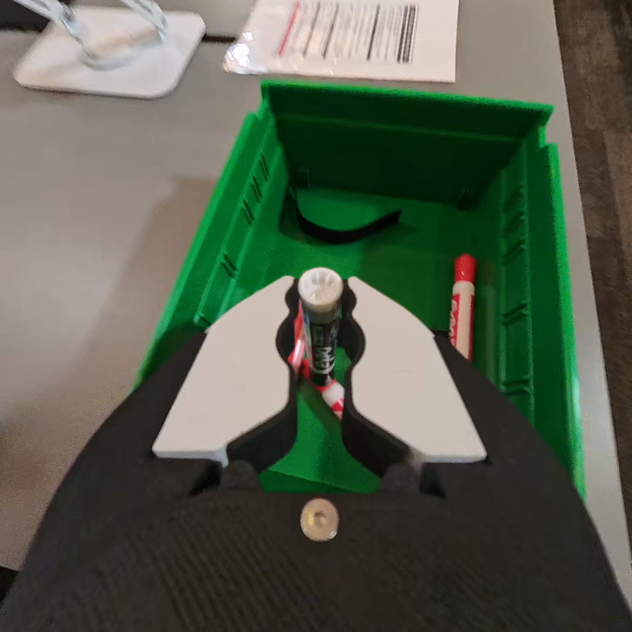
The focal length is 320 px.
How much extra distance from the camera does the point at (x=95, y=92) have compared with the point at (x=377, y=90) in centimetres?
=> about 17.1 cm
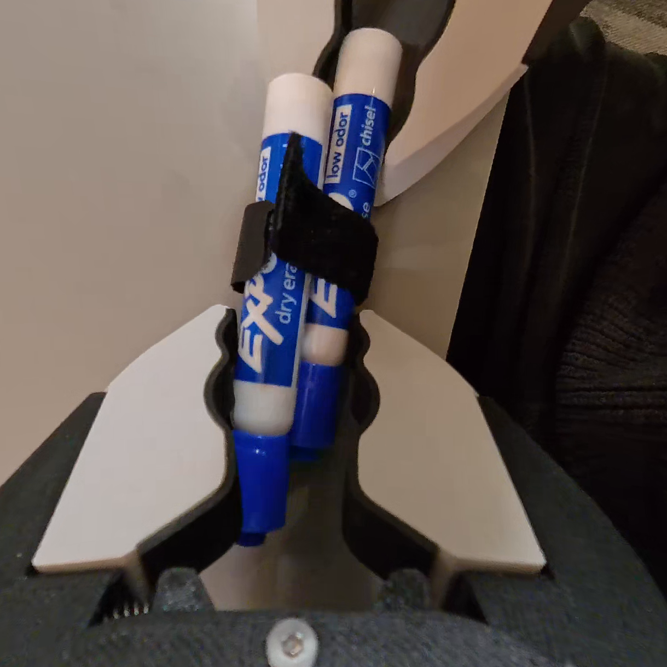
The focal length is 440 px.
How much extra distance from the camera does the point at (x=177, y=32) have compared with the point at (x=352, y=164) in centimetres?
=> about 3.2 cm
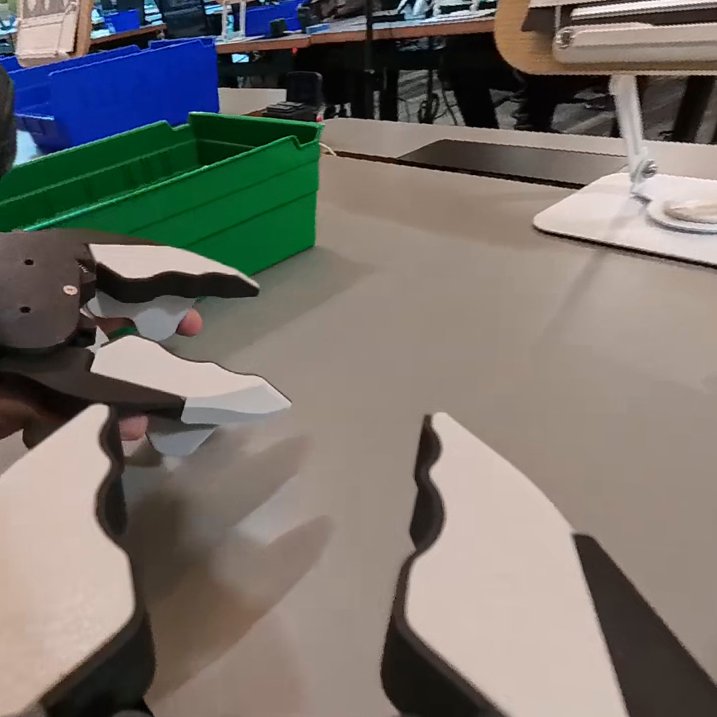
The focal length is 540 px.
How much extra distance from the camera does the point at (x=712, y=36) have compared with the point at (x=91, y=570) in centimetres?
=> about 31.5 cm
